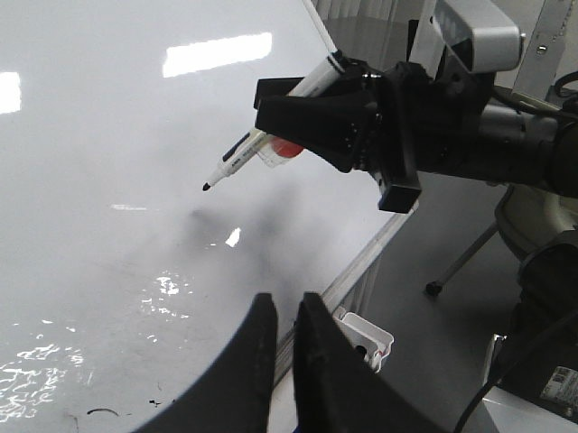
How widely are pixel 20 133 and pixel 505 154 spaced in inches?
11.74

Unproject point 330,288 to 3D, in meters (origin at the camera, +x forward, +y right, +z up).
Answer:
(0.440, 0.041, -0.089)

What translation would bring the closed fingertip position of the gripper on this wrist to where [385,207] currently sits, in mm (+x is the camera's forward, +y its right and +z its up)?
(153, 58, 28)

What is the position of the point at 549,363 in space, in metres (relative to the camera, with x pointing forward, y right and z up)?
(0.451, 0.261, -0.166)

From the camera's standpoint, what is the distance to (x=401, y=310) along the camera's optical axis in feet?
5.87

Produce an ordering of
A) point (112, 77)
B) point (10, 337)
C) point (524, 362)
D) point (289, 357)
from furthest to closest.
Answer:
1. point (524, 362)
2. point (289, 357)
3. point (112, 77)
4. point (10, 337)

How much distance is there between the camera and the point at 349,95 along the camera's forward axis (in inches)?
10.81

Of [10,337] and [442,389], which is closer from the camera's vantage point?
[10,337]

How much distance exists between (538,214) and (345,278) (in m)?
1.13

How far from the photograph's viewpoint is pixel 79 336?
0.833ft

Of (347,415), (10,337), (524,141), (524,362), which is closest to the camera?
(347,415)

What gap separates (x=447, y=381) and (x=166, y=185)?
4.913 ft

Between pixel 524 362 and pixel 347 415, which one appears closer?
pixel 347 415

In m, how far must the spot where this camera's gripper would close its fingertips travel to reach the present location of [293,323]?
0.28

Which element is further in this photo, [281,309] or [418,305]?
[418,305]

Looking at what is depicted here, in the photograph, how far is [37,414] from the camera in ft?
0.75

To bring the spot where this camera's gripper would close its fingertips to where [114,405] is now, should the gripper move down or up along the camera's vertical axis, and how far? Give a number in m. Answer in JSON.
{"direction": "down", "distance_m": 0.085}

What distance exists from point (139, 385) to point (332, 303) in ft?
0.67

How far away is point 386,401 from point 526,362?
474 millimetres

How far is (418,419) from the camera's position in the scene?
2.56 inches

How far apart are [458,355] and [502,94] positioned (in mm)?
1557

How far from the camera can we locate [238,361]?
80 millimetres

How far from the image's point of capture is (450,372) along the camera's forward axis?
5.148ft

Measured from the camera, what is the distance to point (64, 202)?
27.0 cm

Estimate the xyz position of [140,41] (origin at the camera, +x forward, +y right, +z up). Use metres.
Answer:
(0.352, -0.117, 0.123)

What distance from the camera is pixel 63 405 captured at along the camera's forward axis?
237 millimetres

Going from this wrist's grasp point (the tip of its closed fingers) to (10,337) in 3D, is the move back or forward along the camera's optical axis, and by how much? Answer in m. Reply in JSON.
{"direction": "forward", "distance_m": 0.113}
